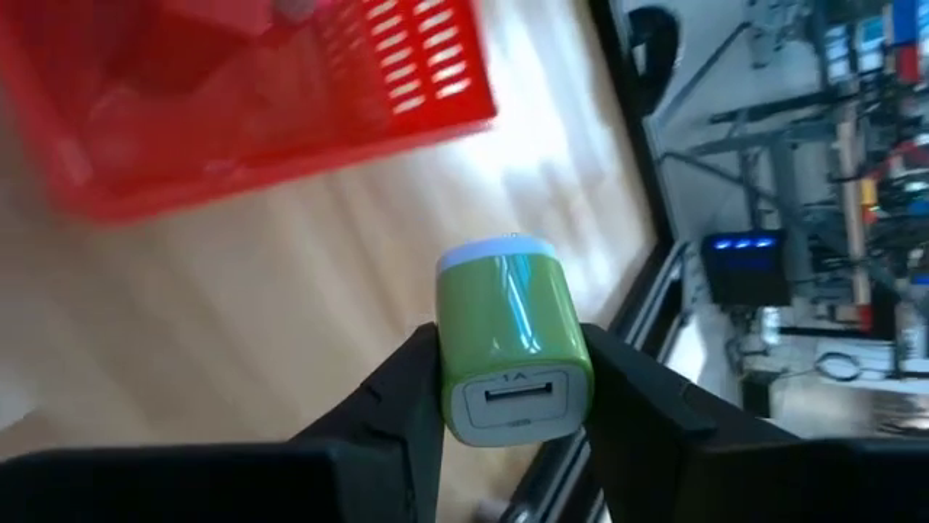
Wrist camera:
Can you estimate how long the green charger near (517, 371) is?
approx. 41 mm

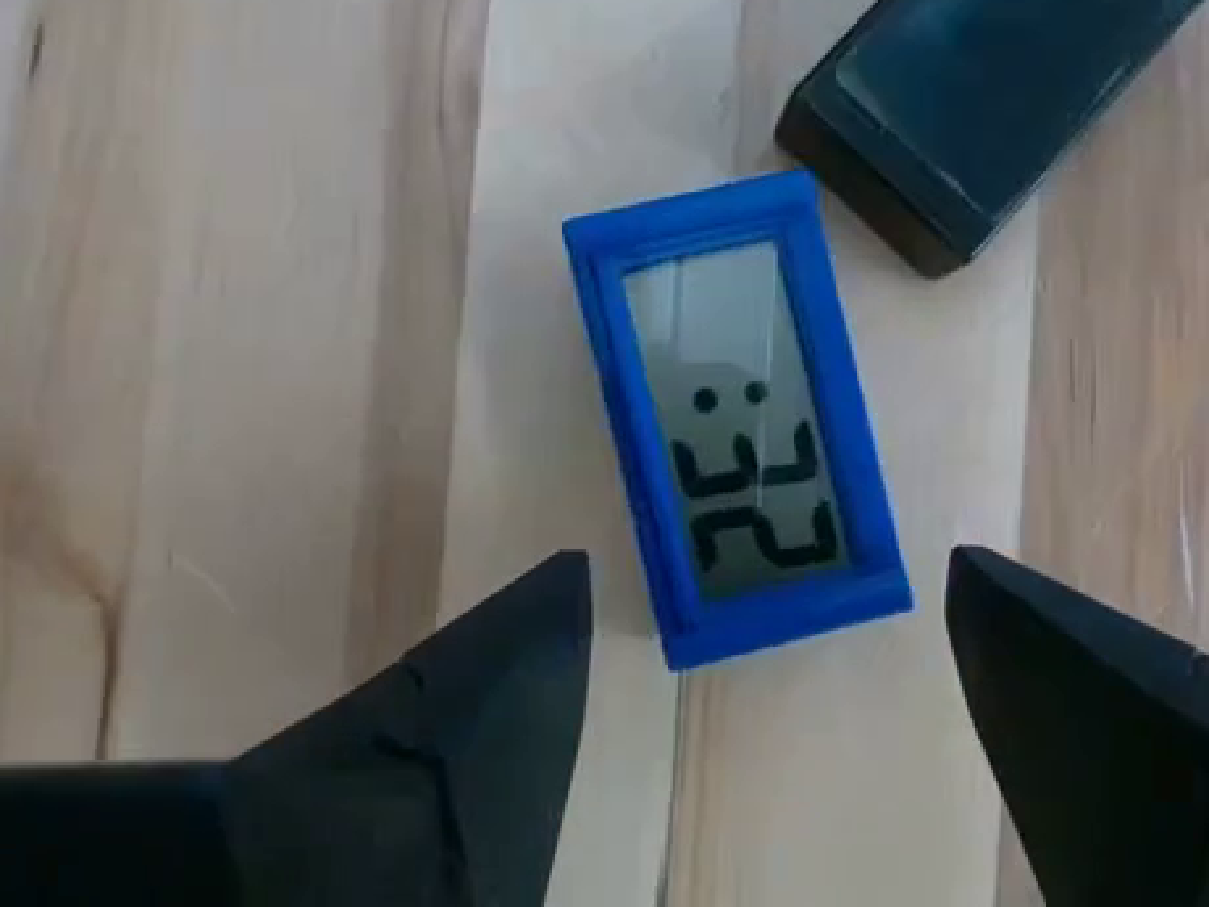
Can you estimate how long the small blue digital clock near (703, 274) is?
approx. 60 mm

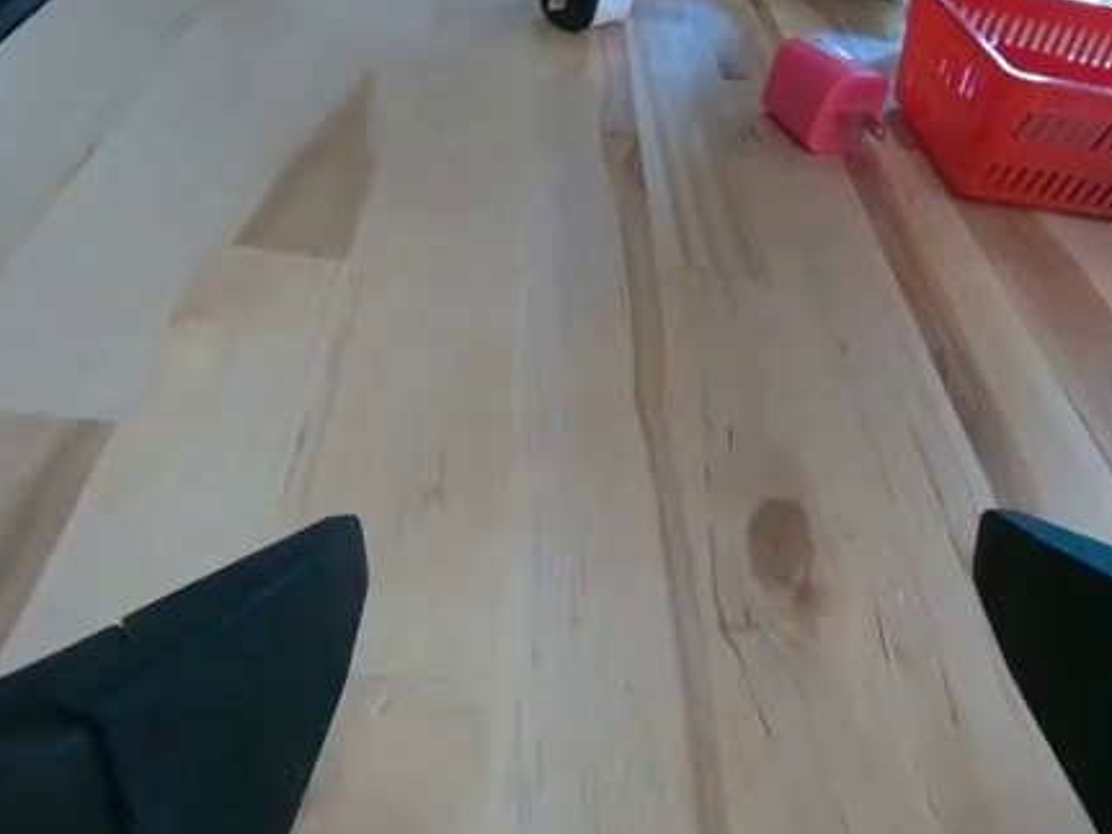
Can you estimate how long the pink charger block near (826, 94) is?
approx. 51 mm

